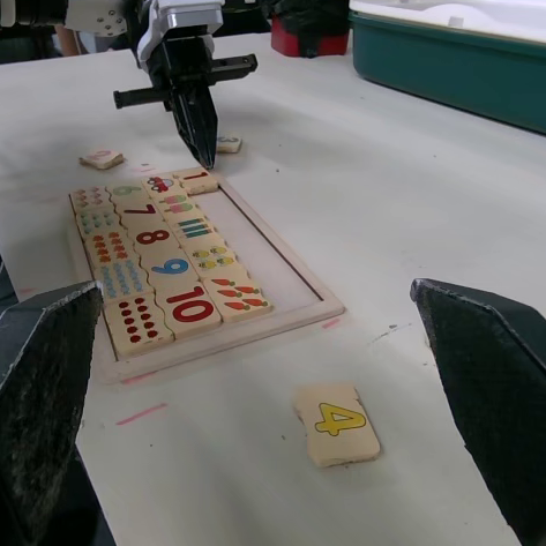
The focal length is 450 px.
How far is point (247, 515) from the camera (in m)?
0.159
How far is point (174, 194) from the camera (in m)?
0.343
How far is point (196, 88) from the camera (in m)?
0.376
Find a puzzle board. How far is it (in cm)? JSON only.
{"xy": [200, 281], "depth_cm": 25.9}
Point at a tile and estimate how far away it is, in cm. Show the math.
Location: (342, 436)
Endpoints: (307, 432), (366, 414)
Apparent size = sqrt((366 - 307)**2 + (432 - 414)**2) = 62 px
True size ~ 2.7 cm
Depth = focal length * true size / apparent size = 450 * 2.7 / 62 = 19.6 cm
